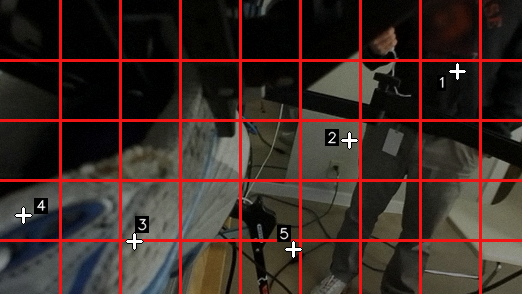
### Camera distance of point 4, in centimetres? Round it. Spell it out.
ten centimetres

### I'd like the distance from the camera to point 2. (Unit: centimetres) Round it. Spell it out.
two hundred fifty-five centimetres

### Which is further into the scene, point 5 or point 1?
point 5

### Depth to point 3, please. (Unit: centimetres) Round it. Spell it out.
ten centimetres

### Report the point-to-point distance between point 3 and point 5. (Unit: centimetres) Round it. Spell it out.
two hundred six centimetres

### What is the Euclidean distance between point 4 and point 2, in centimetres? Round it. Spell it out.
two hundred fifty-three centimetres

